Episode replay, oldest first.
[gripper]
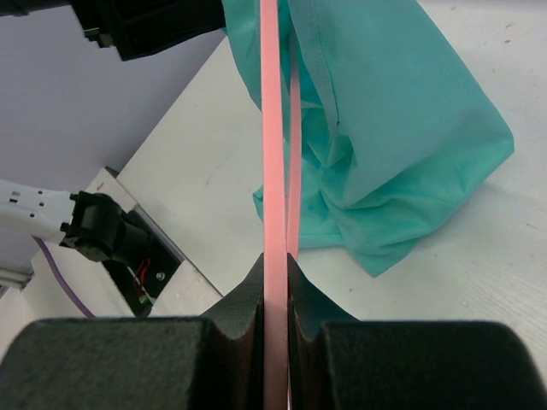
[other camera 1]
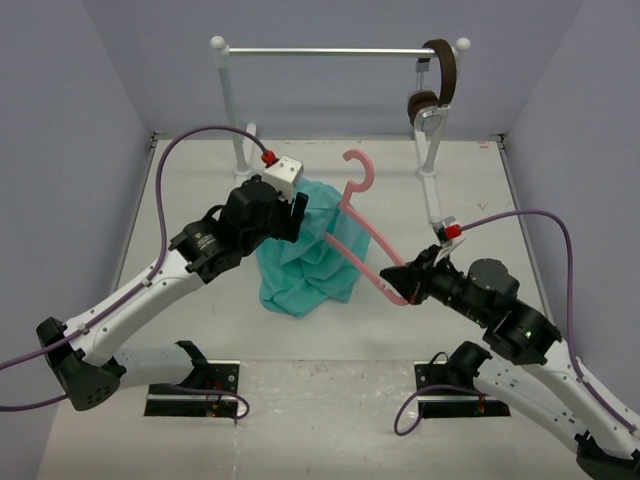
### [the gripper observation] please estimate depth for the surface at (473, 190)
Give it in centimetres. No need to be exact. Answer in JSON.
{"answer_cm": 33}

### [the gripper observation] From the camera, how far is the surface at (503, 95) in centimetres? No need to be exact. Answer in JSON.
{"answer_cm": 40}

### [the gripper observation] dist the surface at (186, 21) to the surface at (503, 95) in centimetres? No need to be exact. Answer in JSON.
{"answer_cm": 38}

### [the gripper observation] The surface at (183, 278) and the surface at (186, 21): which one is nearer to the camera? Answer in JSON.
{"answer": "surface at (186, 21)"}

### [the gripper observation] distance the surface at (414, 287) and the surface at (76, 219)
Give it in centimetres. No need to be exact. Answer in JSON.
{"answer_cm": 45}

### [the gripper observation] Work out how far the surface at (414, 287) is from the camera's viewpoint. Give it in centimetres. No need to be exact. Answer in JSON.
{"answer_cm": 36}

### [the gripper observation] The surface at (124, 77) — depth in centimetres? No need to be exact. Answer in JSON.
{"answer_cm": 71}

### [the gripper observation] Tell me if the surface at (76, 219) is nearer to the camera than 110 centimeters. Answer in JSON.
{"answer": true}

